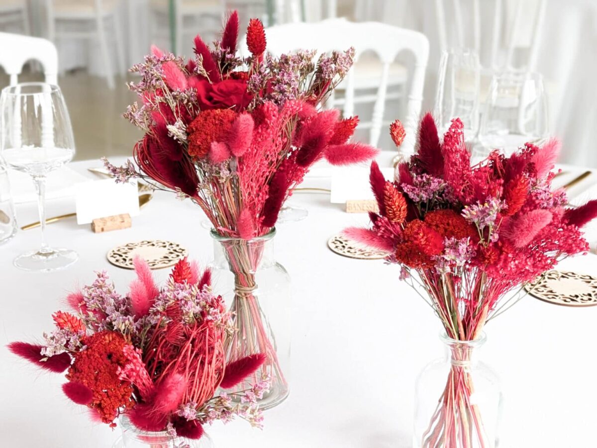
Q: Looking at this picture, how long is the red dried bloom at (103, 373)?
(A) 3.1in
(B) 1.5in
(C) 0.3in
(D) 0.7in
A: A
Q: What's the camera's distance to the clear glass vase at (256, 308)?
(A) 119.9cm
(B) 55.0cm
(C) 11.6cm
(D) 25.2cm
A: A
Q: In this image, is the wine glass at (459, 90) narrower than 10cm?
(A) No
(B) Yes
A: B
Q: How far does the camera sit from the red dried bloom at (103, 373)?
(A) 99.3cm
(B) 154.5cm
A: A
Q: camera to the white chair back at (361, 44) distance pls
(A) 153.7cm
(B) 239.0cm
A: B
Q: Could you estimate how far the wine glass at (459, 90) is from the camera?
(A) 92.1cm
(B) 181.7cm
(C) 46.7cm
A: B
